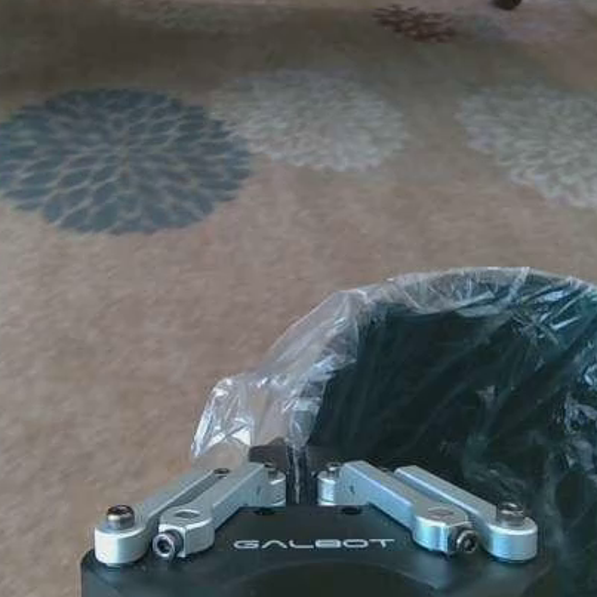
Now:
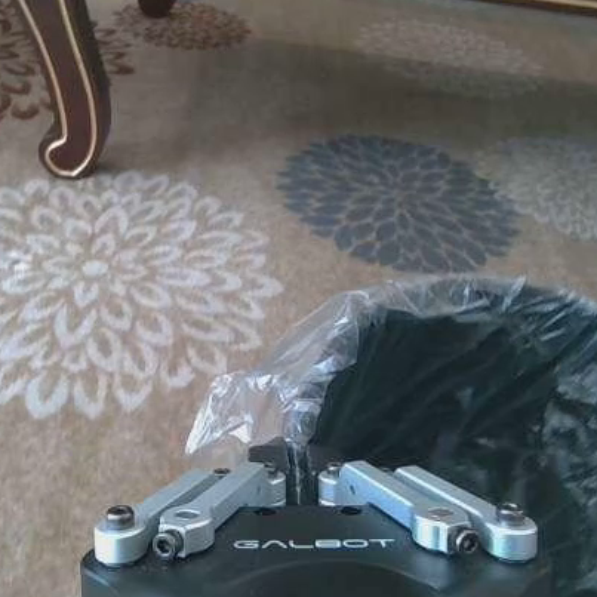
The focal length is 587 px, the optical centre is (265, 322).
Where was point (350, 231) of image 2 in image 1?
[61, 200]
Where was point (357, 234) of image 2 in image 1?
[70, 202]
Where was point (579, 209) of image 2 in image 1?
[315, 140]
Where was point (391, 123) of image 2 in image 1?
[121, 72]
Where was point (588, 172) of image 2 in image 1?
[327, 100]
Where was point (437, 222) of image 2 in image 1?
[163, 175]
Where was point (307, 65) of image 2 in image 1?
[27, 17]
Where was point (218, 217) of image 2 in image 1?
out of view
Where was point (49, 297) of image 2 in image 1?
out of view
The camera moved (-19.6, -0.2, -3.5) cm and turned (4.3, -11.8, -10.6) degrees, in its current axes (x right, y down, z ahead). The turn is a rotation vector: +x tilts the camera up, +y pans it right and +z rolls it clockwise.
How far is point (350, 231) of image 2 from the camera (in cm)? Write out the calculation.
Same point in image 1: (61, 200)
Lens distortion: small
Corrected for the turn = (61, 200) rotated by (-4.3, 11.8, 10.6) degrees = (210, 227)
Disparity in x = 210 - 350 = -140 px
Pixels from centre = 210 - 265 = -55 px
Depth = (focal length * move right - pixels from centre * move ahead) / disparity = (587 * (-19.6) - (-55) * (-3.5)) / (-140) = (-11505.2 - 192.5) / (-140) = -11697.7 / (-140) = 83.6 cm
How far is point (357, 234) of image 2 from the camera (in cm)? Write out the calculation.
Same point in image 1: (70, 202)
Lens distortion: small
Corrected for the turn = (70, 202) rotated by (-4.3, 11.8, 10.6) degrees = (218, 230)
Disparity in x = 218 - 357 = -139 px
Pixels from centre = 218 - 265 = -47 px
Depth = (focal length * move right - pixels from centre * move ahead) / disparity = (587 * (-19.6) - (-47) * (-3.5)) / (-139) = (-11505.2 - 164.5) / (-139) = -11669.7 / (-139) = 84.0 cm
